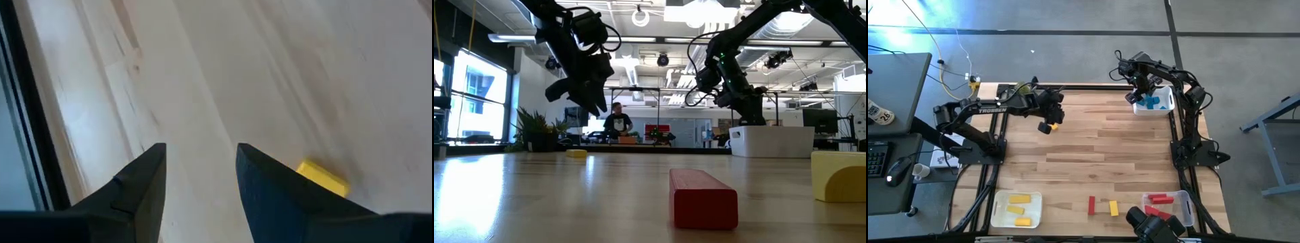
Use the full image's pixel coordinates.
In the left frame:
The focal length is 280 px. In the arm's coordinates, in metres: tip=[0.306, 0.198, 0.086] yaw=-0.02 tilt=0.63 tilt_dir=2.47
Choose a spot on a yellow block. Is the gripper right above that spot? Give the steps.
Yellow block: pixel (323, 177)
Going straight down, the gripper lands at: (267, 137)
Gap right in the picture ≈ 0.036 m
Gap up in the picture ≈ -0.021 m
Picture right, in the arm's axes = (cos(yaw), sin(yaw)) = (cos(-0.02), sin(-0.02)) = (1.000, -0.020)
Picture up, in the arm's axes = (-sin(yaw), cos(yaw)) = (0.020, 1.000)
Move = gap right × picture right + gap up × picture up = 0.036 × (1.000, -0.020) + (-0.021) × (0.020, 1.000) = (0.036, -0.022) m
New position = tip + move = (0.306, 0.198) + (0.036, -0.022) = (0.342, 0.176) m
Distance to move = √(0.036² + (-0.022)²) = 0.042 m
Lined up (within 0.02 m)? 0.042 ≥ 0.02, so no
